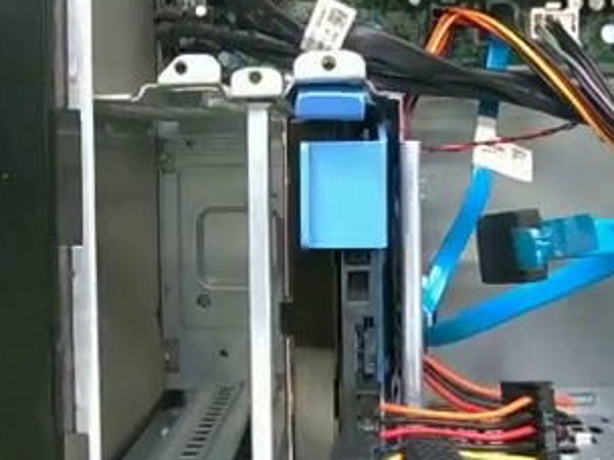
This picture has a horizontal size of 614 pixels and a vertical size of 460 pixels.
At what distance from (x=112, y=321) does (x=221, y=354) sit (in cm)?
9.2

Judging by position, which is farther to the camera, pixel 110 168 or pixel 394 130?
pixel 110 168

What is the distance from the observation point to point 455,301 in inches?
13.92

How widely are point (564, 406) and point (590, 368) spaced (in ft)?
0.068

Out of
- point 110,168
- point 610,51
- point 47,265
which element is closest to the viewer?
point 47,265

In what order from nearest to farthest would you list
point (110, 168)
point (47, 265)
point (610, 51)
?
point (47, 265)
point (110, 168)
point (610, 51)

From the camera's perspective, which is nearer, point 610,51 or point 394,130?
point 394,130

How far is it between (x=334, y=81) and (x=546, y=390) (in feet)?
0.315

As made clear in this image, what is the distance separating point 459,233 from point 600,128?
61 millimetres

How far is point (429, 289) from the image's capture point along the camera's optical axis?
0.274m

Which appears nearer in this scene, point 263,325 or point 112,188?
point 263,325

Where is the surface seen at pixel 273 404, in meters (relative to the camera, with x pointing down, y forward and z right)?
(0.043, 0.205, -0.008)

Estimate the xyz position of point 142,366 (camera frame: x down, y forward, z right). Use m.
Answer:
(0.051, 0.311, -0.062)

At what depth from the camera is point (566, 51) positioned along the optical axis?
0.929ft

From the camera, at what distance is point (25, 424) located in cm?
18.8

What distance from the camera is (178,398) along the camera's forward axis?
362mm

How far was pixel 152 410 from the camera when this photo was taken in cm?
32.2

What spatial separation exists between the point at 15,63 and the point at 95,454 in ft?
0.306

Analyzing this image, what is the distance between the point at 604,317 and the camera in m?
0.351

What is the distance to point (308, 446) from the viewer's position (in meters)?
0.206

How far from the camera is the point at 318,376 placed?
0.205 m

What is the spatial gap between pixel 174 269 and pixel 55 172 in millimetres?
174

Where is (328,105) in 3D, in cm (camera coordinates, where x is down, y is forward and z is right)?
(-2.9, 18.8, 0.5)
